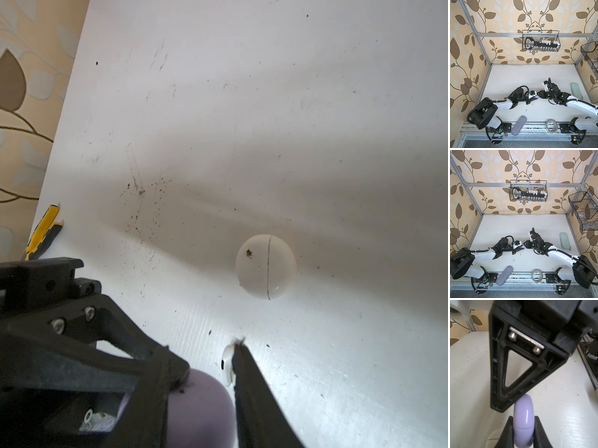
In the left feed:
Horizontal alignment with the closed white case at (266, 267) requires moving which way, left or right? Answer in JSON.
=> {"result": "right"}
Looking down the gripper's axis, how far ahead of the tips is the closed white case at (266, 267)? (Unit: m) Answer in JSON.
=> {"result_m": 0.095}
